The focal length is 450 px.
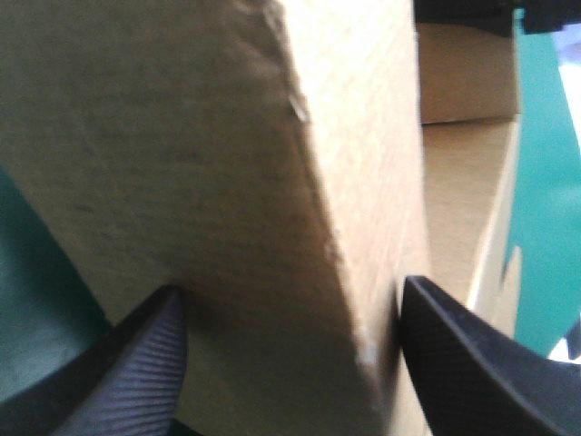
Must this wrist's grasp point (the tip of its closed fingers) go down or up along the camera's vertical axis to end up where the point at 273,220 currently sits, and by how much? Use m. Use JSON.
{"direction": "up", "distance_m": 0.027}

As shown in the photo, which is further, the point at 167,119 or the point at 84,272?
the point at 84,272

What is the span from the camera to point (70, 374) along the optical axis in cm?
7.7

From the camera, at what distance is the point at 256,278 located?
99 mm

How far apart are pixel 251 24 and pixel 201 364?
0.358 feet

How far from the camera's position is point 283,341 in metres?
0.108

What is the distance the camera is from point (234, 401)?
142 mm

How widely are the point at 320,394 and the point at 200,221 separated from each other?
0.055 m

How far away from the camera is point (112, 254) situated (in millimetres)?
128

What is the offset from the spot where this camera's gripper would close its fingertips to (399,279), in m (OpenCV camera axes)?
(0.030, -0.008, 0.005)

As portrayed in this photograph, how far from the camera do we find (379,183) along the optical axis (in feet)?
0.353

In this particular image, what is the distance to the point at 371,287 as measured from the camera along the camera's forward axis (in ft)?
0.329

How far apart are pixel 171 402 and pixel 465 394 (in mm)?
65

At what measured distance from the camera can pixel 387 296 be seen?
0.113 m

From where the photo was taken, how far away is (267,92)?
7.1 cm

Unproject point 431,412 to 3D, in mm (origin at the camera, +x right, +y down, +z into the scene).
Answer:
(32, 48, 100)

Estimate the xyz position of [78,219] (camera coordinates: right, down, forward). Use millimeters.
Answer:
(-58, 7, 126)

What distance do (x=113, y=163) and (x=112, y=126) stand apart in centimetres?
1.1

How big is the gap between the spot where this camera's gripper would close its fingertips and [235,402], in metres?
0.045

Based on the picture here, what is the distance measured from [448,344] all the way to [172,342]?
0.061 metres

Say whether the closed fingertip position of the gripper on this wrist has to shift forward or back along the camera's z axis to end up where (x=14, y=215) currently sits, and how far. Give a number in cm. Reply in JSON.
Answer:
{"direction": "forward", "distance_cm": 9.4}

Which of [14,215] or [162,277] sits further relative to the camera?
[14,215]

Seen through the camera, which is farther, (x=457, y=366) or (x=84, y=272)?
(x=84, y=272)

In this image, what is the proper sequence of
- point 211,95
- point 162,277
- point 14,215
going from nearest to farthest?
1. point 211,95
2. point 162,277
3. point 14,215

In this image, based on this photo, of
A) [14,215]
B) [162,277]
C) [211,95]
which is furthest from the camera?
[14,215]

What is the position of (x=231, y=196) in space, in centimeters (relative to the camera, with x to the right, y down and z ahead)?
(-1.1, 0.0, 8.8)
